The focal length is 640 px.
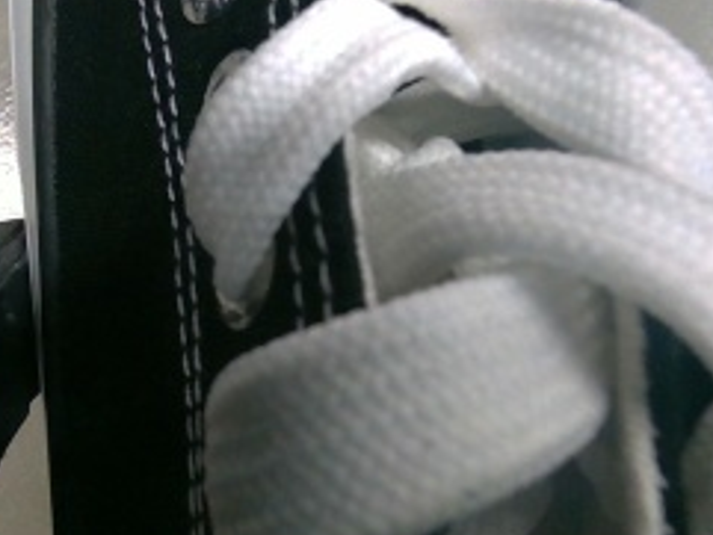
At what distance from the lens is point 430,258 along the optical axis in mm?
63

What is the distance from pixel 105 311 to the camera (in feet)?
0.264

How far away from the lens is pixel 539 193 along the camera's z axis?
6.1cm

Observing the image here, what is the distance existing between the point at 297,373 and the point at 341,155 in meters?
0.021

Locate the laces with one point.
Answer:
(454, 341)

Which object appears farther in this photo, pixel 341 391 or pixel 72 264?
pixel 72 264

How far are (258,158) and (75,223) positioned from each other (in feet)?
0.112

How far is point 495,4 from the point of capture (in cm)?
6.9

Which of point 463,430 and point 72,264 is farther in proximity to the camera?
point 72,264

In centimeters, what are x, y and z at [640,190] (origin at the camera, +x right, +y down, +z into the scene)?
(2.5, -0.7, 6.2)

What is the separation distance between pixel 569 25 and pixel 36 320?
0.075m

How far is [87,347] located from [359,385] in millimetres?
44

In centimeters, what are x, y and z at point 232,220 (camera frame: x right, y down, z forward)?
(-1.3, -0.5, 6.4)

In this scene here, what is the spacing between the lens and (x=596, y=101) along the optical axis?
6.7 cm

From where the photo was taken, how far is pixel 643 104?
6.7cm

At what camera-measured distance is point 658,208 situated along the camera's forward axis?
0.061m

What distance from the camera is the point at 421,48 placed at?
6.5 centimetres
